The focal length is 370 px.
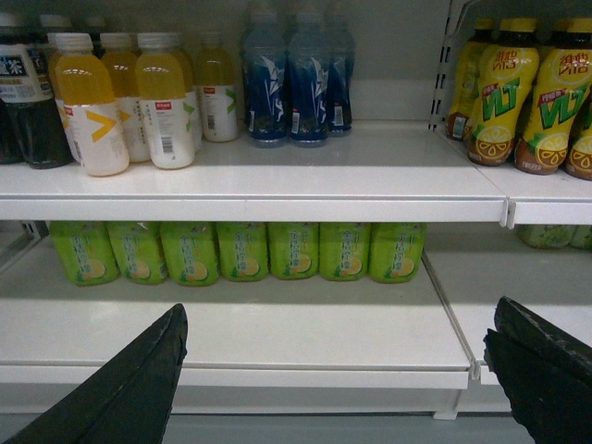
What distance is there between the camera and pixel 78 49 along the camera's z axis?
46.9 cm

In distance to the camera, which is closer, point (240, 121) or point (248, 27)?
point (248, 27)

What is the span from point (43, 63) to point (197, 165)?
0.25 metres

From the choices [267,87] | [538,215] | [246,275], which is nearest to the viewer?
[538,215]

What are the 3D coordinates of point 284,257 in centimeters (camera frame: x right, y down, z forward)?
(-3.4, 5.7, 71.0)

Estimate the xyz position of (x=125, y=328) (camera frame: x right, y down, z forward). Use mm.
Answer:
(-306, 175, 639)

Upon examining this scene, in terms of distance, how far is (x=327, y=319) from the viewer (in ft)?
2.17

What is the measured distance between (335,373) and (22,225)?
2.816 ft

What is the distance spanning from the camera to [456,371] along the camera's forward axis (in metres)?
0.58

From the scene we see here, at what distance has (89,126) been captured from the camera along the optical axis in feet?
1.63

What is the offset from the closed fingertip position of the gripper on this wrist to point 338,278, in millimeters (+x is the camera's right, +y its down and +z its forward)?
(62, 79, 635)

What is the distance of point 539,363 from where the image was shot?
0.08 meters

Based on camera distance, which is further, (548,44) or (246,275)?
(246,275)

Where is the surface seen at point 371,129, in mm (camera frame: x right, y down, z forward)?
(142, -201, 763)

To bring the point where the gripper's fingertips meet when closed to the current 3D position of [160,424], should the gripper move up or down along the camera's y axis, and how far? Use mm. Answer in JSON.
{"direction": "down", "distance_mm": 23}

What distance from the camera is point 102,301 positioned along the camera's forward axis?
0.70 m

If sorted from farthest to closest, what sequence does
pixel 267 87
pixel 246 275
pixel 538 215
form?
pixel 246 275 > pixel 267 87 > pixel 538 215

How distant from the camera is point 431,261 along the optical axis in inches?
31.38

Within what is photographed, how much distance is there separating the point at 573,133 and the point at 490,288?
32.1 centimetres

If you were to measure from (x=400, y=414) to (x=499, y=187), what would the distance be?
454 mm

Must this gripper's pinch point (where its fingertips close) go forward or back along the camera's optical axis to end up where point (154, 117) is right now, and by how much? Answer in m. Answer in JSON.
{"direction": "forward", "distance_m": 0.416}

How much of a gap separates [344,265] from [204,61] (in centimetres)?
43.6

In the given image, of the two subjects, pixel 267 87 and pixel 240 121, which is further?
pixel 240 121

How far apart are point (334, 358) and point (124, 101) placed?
504 millimetres

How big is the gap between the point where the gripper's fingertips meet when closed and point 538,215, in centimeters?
49.0

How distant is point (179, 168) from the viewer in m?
0.57

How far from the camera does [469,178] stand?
1.786 feet
